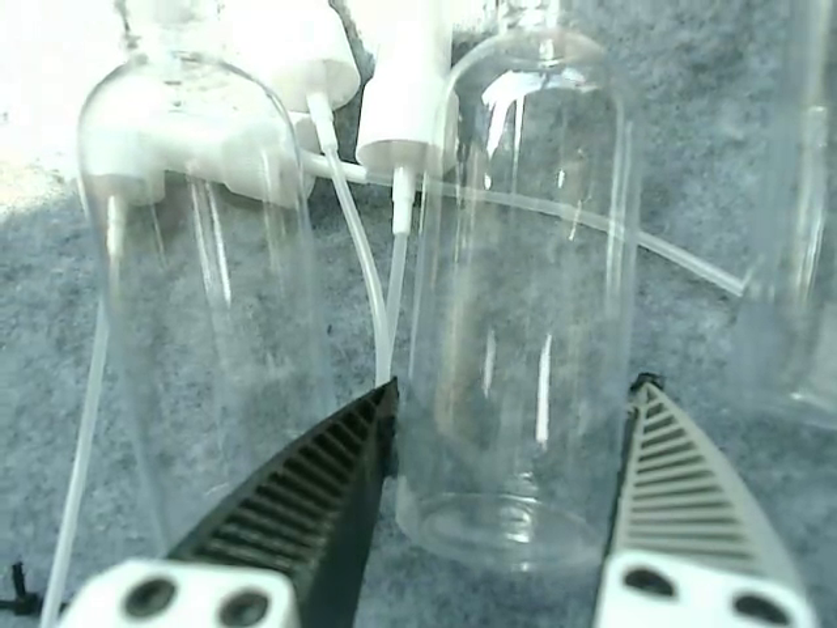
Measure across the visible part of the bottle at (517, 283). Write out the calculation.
Physical size ~ 4.8 cm
Endpoints: (418, 274), (631, 295)
Apparent size = sqrt((631 - 418)**2 + (295 - 274)**2) = 214 px
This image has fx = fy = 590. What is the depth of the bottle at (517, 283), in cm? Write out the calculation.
Depth = focal length * physical size / apparent size = 590 * 4.8 / 214 = 13.2 cm
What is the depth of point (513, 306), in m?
0.129
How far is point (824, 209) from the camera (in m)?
0.125
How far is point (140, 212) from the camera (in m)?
0.161
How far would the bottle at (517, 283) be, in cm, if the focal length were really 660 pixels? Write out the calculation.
Depth = focal length * physical size / apparent size = 660 * 4.8 / 214 = 14.8 cm
